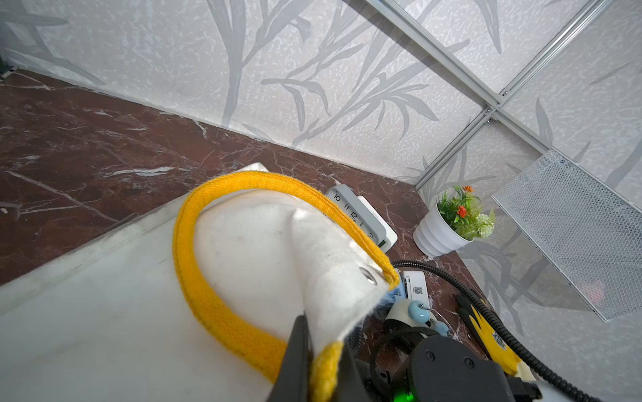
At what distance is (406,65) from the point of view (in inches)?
24.58

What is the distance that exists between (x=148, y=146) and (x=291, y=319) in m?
0.456

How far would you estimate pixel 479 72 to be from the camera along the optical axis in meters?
0.693

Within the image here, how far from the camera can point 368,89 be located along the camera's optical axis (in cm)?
64.8

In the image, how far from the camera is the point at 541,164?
0.625 metres

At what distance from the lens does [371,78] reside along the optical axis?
0.626 meters

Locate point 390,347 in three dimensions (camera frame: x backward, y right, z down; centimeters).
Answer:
(-40.7, 12.7, 25.1)

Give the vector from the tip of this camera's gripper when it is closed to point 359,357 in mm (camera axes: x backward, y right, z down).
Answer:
(-275, 66, 193)

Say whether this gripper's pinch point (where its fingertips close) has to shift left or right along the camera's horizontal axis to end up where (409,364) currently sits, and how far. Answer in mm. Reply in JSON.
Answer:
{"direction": "right", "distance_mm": 64}

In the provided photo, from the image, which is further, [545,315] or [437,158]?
[437,158]

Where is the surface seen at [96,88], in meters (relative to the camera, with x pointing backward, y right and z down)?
(-0.454, -0.453, -0.211)

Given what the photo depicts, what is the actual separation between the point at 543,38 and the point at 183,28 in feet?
3.205

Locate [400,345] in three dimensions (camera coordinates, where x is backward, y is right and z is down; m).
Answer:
(-0.402, 0.144, 0.244)

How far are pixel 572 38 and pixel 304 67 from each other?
2.583 ft

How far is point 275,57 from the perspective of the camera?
1.729 feet

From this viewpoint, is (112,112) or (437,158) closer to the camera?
(112,112)

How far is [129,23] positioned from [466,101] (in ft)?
3.049

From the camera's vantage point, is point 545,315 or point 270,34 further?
point 545,315

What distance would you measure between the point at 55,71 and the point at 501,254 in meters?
1.205

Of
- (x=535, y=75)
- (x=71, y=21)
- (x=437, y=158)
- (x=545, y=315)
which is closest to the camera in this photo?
(x=71, y=21)

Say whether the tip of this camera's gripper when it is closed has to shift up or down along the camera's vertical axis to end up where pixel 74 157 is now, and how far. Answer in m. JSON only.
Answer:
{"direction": "up", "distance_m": 0.111}

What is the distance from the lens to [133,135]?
42.3 cm

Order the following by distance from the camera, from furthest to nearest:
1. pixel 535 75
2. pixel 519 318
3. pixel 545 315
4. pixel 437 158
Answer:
pixel 437 158 → pixel 535 75 → pixel 519 318 → pixel 545 315

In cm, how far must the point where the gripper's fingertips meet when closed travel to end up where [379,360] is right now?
36.8

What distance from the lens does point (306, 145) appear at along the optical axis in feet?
2.366

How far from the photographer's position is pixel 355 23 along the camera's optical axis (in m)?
0.521

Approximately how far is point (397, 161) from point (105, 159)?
0.846 m
